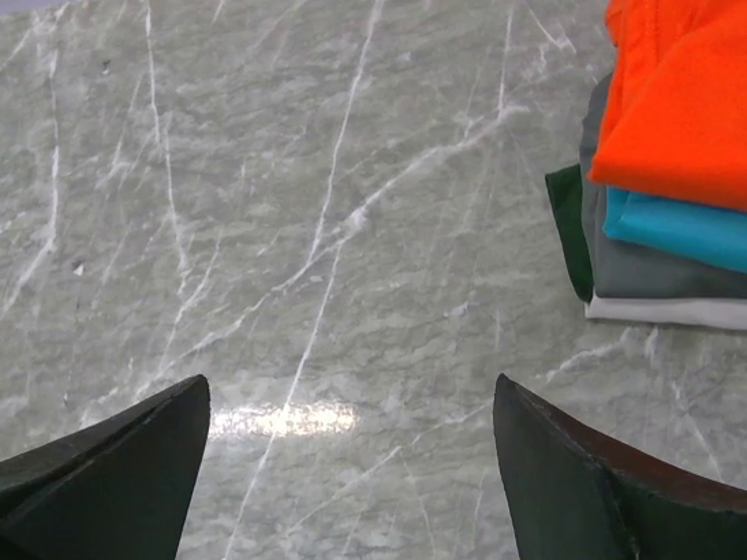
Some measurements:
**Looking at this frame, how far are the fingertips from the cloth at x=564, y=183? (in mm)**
The cloth at x=564, y=183 is 281 mm away.

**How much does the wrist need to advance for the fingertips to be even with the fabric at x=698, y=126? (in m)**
0.15 m from the fingertips.

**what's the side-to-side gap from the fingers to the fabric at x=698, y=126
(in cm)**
Roughly 16 cm to the right.

